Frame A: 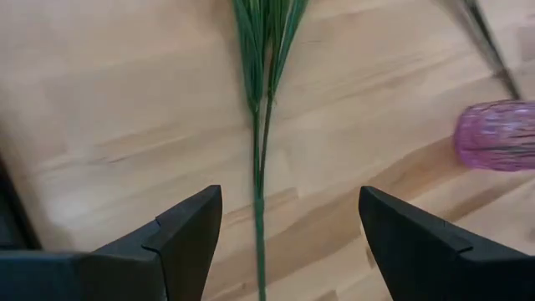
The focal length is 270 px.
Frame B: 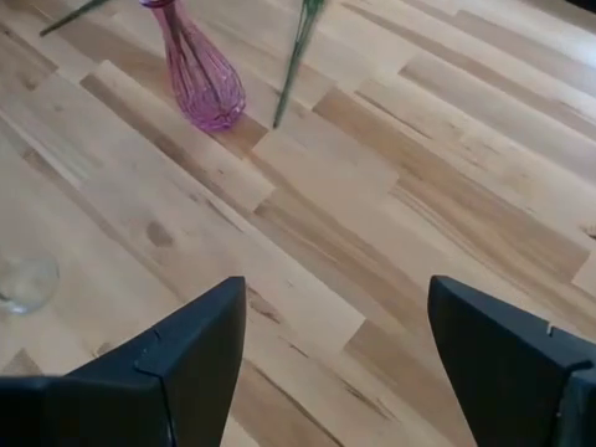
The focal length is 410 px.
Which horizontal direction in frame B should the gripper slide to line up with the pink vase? left
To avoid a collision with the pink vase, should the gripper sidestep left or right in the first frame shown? left
